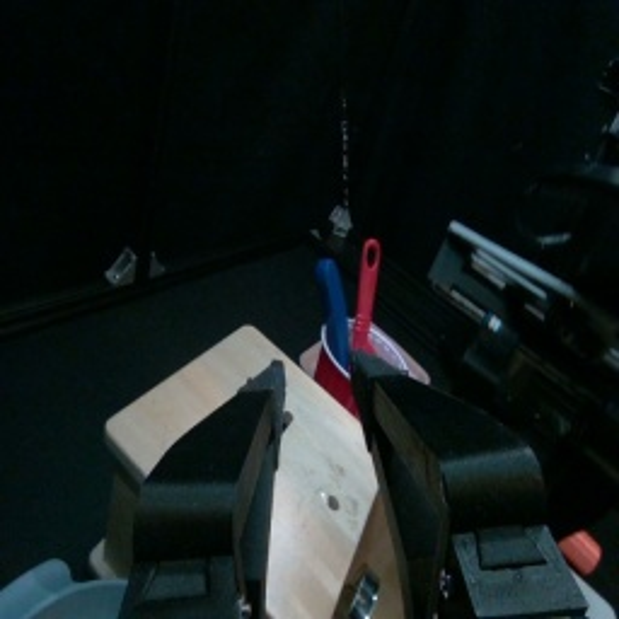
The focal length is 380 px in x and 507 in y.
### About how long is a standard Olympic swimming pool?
50 metres

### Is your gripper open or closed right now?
My gripper is open.

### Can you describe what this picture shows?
A black two-fingered gripper reaches over a light wooden block with holes in its top, with a red cup holding blue and red handled items behind it and dark surroundings.

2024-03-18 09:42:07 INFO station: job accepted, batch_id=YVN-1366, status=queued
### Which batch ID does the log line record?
YVN-1366

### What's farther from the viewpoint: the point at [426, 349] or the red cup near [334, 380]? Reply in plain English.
Between the point at [426, 349] and the red cup near [334, 380], the object deeper in the scene is the point at [426, 349].

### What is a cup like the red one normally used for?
It is normally used for holding drinks.

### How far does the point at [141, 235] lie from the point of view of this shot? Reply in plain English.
The distance from the camera to the point at [141, 235] is 45.2 cm.

